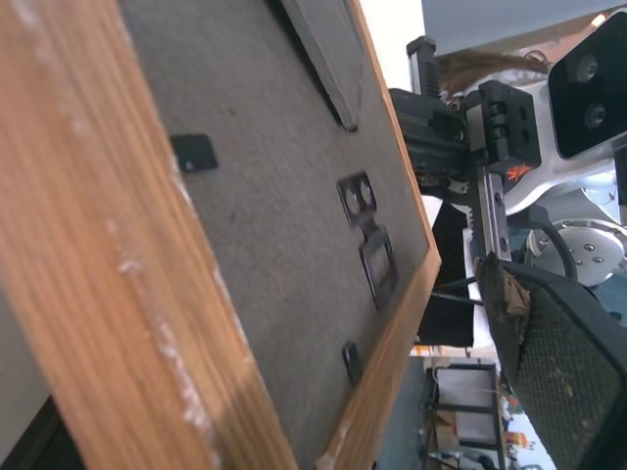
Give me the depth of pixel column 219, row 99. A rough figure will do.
Roughly 7 cm.
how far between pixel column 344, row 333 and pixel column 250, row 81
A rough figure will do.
Roughly 6 cm.
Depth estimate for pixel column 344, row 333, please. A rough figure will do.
Roughly 9 cm.
